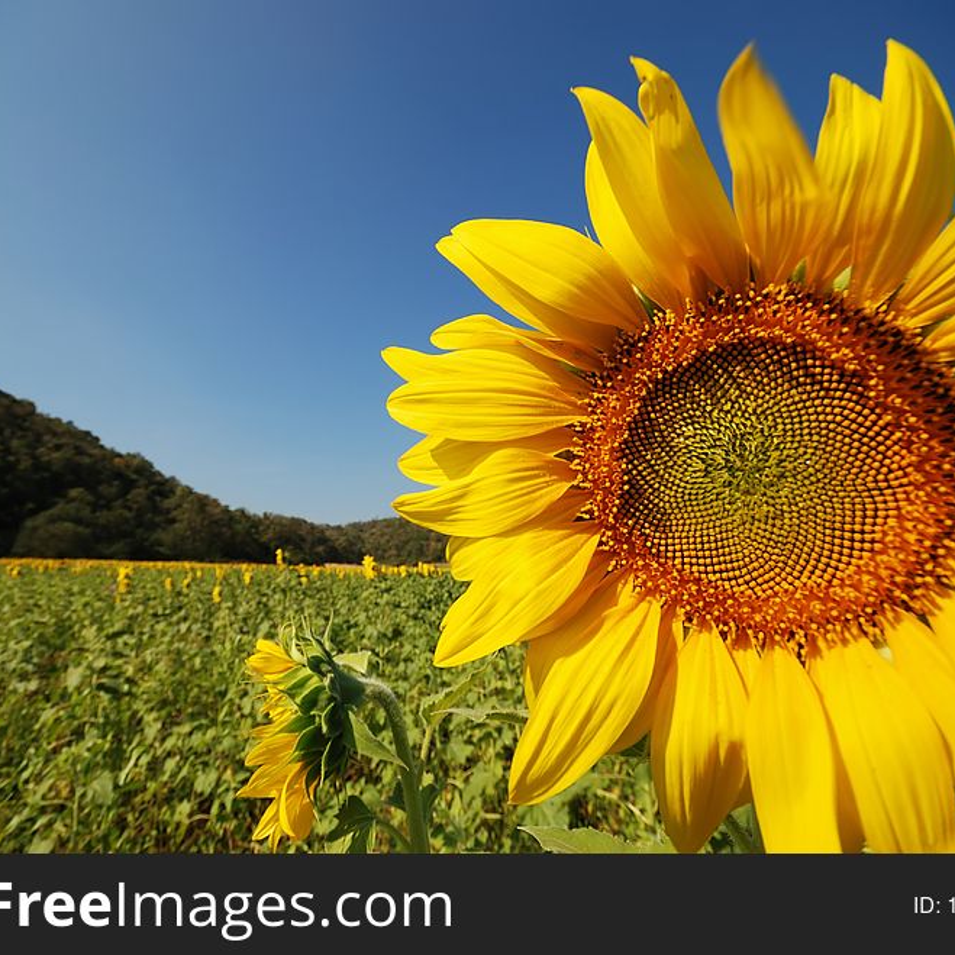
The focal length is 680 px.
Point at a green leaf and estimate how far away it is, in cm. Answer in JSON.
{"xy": [587, 842], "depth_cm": 32.1}
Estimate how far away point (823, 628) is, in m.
0.29
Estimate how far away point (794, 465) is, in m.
0.30
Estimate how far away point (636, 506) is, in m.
0.32
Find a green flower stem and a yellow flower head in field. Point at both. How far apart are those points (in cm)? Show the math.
Green flower stem: pixel (407, 764), depth ≈ 41.0 cm
Yellow flower head in field: pixel (297, 736), depth ≈ 43.7 cm
Gap across the image ≈ 7.3 cm
Depth gap = 43.7 - 41.0 = 2.7 cm
Total distance = √(gap across the image² + depth gap²) = √(7.3² + 2.7²) = 7.8 cm
